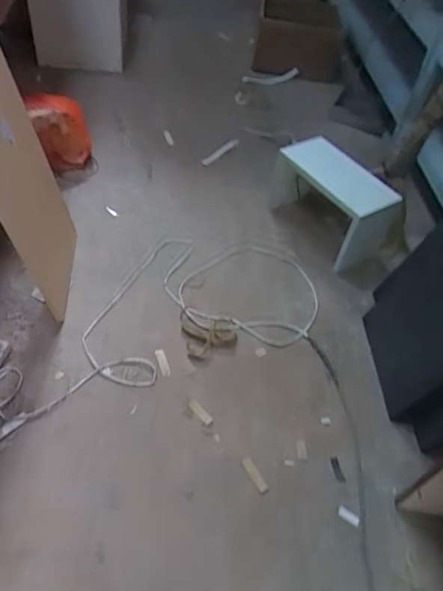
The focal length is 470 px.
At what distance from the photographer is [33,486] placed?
1.036m

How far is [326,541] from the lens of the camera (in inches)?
39.24

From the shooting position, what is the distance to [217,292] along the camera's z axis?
1.380 metres

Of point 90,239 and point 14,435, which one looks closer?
point 14,435

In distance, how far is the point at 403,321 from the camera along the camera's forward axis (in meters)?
1.254

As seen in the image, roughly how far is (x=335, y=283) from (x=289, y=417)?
0.474 meters

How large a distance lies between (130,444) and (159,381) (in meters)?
0.172

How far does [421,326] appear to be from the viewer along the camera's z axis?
1222 millimetres

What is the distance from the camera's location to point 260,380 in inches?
48.37

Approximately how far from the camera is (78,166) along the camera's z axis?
1740 millimetres

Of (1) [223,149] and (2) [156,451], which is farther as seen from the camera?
(1) [223,149]

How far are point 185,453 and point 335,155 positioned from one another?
996 mm

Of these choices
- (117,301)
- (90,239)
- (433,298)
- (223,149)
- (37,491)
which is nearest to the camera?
(37,491)

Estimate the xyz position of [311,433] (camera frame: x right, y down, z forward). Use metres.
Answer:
(0.217, 0.332, 1.137)

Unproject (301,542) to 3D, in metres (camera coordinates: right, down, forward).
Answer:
(0.169, 0.525, 1.003)

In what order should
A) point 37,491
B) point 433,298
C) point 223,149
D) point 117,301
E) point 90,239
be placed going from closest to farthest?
point 37,491
point 433,298
point 117,301
point 90,239
point 223,149

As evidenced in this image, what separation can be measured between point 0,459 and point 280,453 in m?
0.632

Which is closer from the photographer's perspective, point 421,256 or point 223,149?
point 421,256

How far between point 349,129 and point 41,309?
142.9 centimetres

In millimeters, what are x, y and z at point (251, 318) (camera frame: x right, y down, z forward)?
(86, 65, 1345)

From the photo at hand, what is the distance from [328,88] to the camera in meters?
2.080

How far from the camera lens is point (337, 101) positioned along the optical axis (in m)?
2.009

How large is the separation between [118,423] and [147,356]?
0.189m
